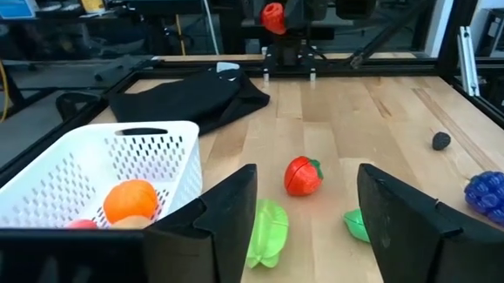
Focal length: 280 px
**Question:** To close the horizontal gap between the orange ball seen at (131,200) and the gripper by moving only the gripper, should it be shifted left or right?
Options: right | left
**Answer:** left

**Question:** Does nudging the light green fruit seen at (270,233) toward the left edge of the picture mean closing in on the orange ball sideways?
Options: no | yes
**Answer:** yes

